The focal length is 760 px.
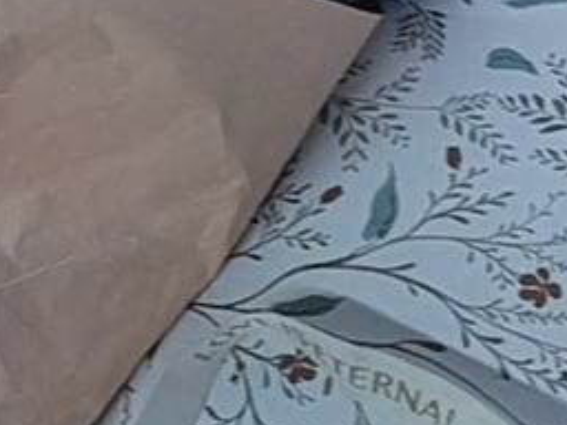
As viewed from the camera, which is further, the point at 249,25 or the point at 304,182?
the point at 304,182

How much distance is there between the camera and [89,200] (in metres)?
0.266

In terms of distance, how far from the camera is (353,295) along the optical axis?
274mm

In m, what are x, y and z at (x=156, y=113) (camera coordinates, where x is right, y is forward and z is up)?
(-0.045, 0.263, 0.035)

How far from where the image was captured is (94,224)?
0.883 feet

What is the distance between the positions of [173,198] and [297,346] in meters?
0.071

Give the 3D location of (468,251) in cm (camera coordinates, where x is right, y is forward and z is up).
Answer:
(6.5, 26.1, -1.4)

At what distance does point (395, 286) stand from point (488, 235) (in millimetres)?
38

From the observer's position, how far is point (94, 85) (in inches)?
9.81

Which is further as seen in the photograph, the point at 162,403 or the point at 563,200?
the point at 162,403

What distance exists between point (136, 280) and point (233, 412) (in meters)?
0.061

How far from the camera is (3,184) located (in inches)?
9.83

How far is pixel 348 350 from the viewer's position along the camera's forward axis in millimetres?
265

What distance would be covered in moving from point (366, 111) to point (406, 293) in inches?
3.27

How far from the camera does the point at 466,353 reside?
0.245 metres

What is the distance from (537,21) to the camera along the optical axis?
0.292 m

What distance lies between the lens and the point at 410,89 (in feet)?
0.995

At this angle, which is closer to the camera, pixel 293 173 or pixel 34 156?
pixel 34 156

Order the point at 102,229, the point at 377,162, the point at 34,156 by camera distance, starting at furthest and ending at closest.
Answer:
the point at 377,162 → the point at 102,229 → the point at 34,156

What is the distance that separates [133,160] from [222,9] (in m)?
0.061

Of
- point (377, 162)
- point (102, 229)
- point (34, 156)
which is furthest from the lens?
point (377, 162)

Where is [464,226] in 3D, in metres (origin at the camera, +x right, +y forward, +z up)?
(0.065, 0.266, -0.005)

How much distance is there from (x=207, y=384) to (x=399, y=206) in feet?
0.328
